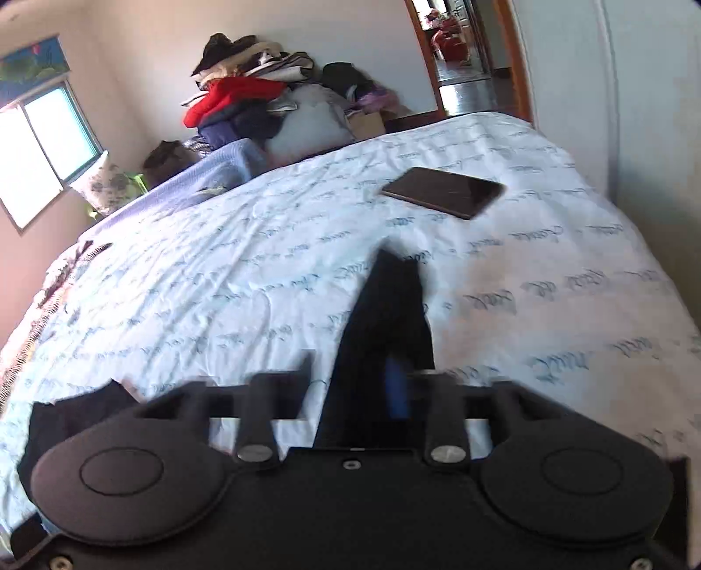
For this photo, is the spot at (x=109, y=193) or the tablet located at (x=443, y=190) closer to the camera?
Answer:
The tablet located at (x=443, y=190).
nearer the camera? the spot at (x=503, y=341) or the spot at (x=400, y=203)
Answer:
The spot at (x=503, y=341).
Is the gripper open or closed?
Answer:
The gripper is open, with a gap between its jaws.
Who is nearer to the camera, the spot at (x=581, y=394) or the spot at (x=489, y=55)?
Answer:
The spot at (x=581, y=394).
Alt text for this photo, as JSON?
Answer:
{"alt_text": "A wrist or gripper camera view of a bedroom, with dark items on the bed and a pile of folded clothes and fabrics behind it"}
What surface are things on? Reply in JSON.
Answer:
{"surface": "a bed with a white sheet printed with blue writing"}
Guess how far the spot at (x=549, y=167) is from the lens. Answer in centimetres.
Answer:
32.2 cm.
